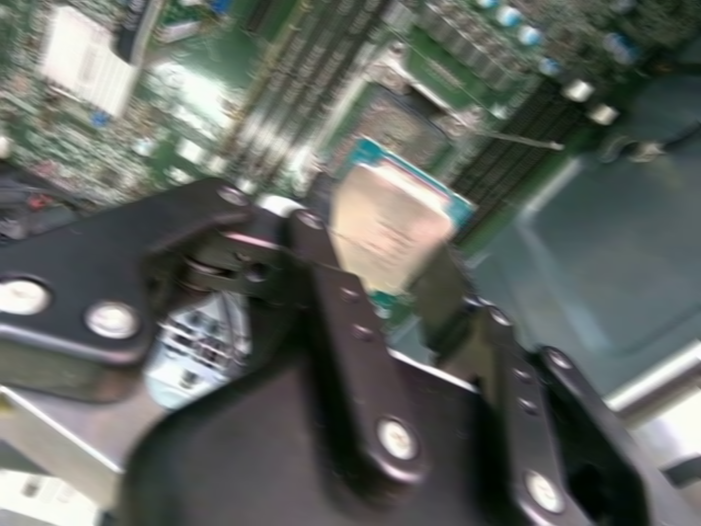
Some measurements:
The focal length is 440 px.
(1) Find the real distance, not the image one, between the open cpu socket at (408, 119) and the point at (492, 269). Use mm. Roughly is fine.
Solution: Around 104 millimeters.
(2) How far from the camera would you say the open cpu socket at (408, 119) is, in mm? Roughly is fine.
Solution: 245 millimeters or so.
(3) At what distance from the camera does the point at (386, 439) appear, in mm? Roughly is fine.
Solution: Roughly 61 millimeters.
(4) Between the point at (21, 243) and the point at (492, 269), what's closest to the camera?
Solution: The point at (21, 243) is closer.
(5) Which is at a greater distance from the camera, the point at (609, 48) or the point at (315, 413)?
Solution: The point at (609, 48) is further.
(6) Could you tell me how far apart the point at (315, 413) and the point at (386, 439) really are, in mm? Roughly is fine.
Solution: 12 millimeters or so.
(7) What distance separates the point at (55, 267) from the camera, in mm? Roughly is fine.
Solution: Its depth is about 64 millimeters.
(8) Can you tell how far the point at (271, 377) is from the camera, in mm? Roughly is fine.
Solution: Estimated at 69 millimeters.
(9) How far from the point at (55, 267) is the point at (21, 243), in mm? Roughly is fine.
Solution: ~7 millimeters
